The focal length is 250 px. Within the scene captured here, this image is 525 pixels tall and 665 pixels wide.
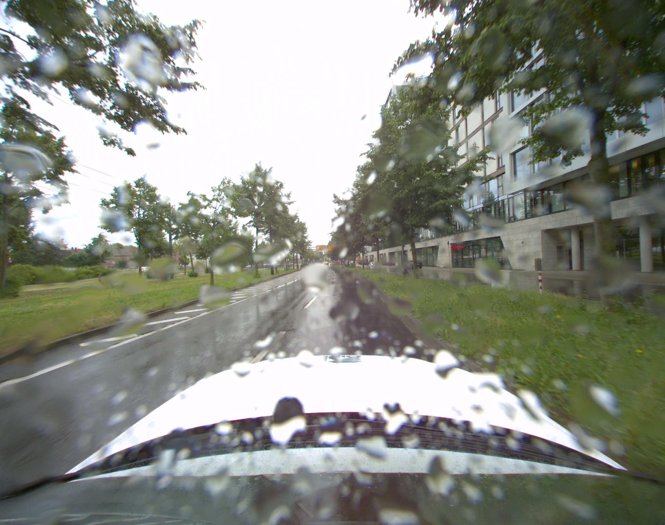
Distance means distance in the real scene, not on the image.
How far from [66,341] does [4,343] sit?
794 mm

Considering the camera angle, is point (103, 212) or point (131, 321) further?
point (103, 212)

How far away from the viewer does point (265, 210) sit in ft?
73.4

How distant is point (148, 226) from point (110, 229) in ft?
8.94

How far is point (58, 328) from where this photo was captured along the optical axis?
5934 mm

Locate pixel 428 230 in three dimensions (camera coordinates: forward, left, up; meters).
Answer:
(13.32, -4.88, 1.64)

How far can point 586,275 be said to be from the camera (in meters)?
14.9

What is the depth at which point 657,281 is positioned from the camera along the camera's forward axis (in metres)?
11.1

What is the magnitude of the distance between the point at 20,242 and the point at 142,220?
33.5 feet

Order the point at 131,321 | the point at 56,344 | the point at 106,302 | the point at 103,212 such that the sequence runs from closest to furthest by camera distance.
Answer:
the point at 56,344 < the point at 131,321 < the point at 106,302 < the point at 103,212

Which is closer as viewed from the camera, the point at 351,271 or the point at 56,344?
the point at 56,344

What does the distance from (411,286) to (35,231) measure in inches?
1471

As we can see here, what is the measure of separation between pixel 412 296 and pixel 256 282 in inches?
531

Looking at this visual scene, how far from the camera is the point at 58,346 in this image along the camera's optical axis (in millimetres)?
4679

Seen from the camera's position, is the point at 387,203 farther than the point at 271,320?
Yes

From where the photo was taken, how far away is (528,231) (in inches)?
883

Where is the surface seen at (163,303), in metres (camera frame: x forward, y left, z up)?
(9.57, 6.67, -1.61)

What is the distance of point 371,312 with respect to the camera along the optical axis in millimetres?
7738

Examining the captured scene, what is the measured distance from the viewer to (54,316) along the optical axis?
298 inches

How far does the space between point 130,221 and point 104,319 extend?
65.9ft

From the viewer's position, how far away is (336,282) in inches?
3123

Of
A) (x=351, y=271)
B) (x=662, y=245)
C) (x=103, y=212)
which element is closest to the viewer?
(x=662, y=245)

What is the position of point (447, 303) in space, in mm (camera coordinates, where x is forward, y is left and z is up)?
(6948, -3065, -1173)
